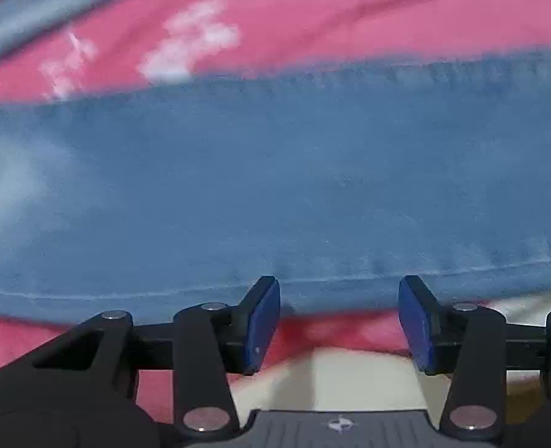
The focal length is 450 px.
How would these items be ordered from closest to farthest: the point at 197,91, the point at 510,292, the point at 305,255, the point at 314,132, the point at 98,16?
the point at 510,292 < the point at 305,255 < the point at 314,132 < the point at 197,91 < the point at 98,16

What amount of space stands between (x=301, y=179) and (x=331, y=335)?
7.8 centimetres

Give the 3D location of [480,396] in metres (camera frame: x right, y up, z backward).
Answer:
(0.031, -0.028, -0.063)

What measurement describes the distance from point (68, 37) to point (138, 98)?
196mm

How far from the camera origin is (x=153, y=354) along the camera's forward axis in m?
0.092

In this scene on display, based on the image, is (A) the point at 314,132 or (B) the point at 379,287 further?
(A) the point at 314,132

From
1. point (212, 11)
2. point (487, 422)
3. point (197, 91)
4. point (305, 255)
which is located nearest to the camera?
point (487, 422)

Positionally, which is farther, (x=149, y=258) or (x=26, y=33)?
(x=26, y=33)

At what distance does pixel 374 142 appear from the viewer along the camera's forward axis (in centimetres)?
21.9

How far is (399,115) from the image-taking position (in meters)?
0.223

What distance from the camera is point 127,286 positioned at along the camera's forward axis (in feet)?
0.708

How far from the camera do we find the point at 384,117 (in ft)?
0.738

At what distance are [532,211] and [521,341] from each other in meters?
0.115

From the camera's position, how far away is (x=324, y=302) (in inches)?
7.23

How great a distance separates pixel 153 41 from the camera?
33.2cm

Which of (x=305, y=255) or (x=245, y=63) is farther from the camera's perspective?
(x=245, y=63)

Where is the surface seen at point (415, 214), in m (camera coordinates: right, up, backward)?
(0.061, 0.004, -0.194)

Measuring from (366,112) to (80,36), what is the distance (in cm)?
31.2

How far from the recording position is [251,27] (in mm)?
303

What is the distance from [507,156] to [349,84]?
0.315 feet

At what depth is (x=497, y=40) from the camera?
0.801ft

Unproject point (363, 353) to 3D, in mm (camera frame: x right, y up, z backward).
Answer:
(34, -52, -175)

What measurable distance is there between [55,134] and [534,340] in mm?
307
